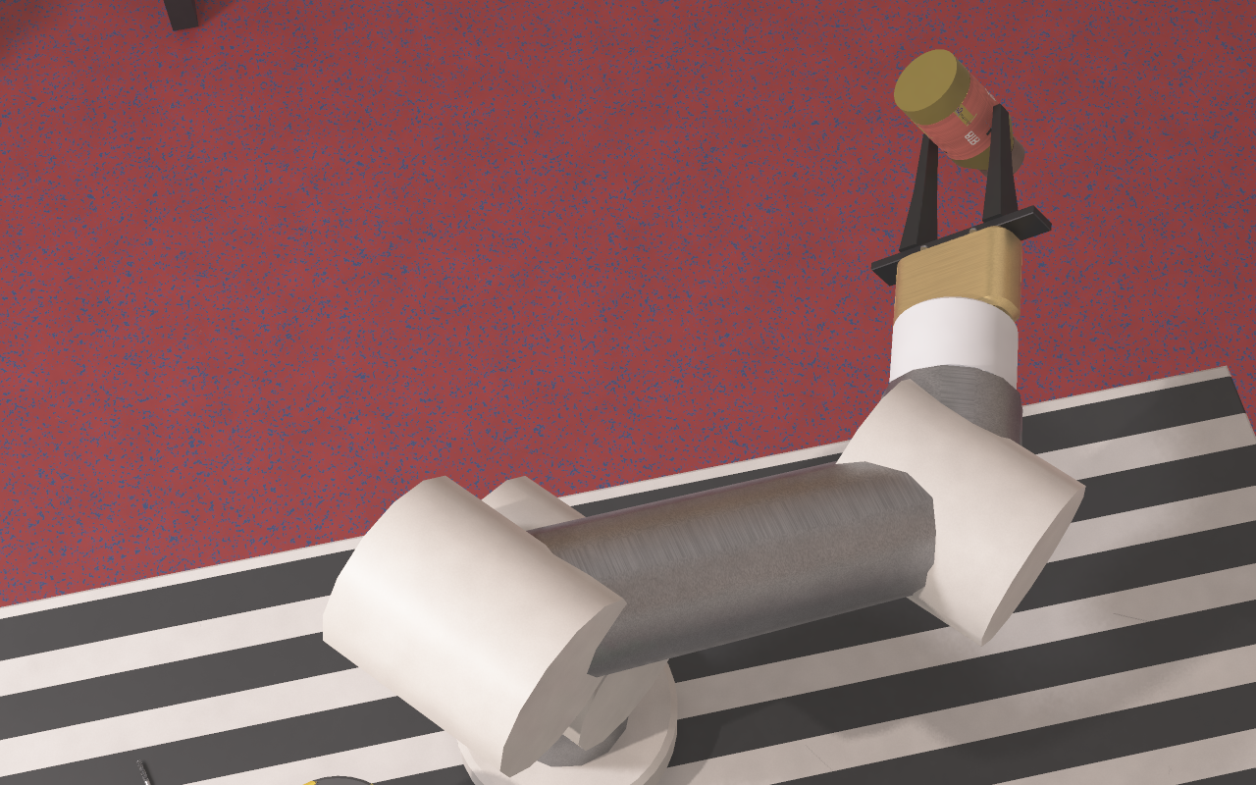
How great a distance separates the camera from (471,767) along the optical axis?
1.251m

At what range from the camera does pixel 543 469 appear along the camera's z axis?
2328mm

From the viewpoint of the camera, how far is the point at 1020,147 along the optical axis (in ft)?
4.335

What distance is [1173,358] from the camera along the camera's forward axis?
7.830ft

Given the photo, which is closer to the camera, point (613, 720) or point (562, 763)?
point (613, 720)

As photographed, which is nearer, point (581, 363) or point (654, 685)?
point (654, 685)

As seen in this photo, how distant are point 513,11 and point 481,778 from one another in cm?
156.1

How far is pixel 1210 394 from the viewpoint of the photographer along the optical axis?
1.403 metres

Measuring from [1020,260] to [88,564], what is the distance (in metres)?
1.356

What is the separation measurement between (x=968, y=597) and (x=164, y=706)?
0.513 m

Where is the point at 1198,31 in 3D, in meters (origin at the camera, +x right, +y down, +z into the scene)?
(0.706, -0.446, 2.610)

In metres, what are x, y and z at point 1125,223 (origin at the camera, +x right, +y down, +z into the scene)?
(0.584, -0.199, 2.476)

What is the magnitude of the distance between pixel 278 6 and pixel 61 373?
0.566m

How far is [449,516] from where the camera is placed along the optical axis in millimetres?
1020

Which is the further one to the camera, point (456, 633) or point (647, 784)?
point (647, 784)

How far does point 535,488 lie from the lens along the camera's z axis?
3.761ft

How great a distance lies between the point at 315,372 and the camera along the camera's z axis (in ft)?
7.844
